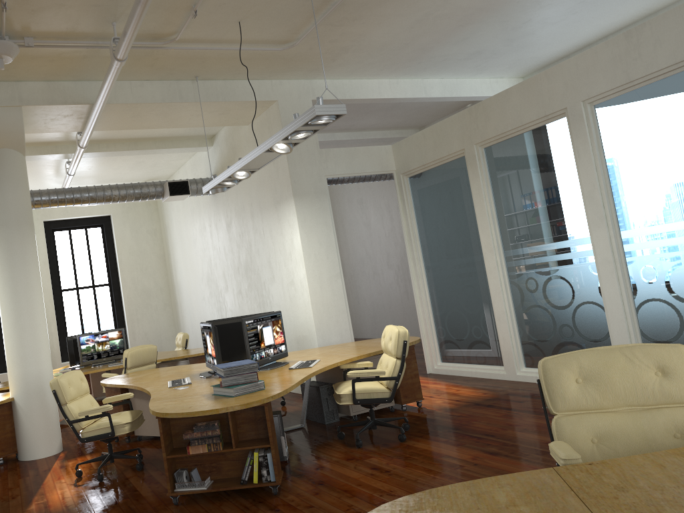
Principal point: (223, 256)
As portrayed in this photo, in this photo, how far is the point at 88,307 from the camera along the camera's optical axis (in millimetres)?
21692

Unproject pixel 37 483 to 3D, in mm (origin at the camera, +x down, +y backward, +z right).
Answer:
(2225, -5794, -1825)

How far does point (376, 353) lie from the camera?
20.1 ft

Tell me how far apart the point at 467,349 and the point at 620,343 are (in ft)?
7.24

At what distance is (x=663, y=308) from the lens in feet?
18.3

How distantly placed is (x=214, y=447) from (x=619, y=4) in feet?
24.6

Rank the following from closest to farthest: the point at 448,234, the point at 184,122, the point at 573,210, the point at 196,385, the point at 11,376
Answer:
the point at 196,385 → the point at 573,210 → the point at 11,376 → the point at 448,234 → the point at 184,122

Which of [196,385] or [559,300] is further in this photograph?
[559,300]

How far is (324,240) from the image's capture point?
8254 mm

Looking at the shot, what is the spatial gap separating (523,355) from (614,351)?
4874mm

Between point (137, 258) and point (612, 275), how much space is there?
10.3 metres

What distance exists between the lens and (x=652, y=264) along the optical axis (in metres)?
5.63

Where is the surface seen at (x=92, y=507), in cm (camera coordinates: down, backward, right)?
(203, -480, -106)

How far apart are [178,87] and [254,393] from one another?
462cm

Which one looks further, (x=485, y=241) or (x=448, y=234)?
(x=448, y=234)

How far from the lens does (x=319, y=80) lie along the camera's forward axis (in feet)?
28.1

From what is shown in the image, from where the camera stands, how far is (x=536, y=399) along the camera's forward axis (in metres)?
6.12

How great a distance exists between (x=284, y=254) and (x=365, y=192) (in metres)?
6.60

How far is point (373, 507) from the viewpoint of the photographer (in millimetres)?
3910

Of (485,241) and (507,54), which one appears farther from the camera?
(507,54)

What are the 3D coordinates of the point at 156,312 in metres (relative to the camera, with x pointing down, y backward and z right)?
(1.37, -14.35, -1.62)

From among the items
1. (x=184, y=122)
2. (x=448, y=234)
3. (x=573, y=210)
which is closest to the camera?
(x=573, y=210)

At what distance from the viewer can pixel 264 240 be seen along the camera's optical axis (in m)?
9.19
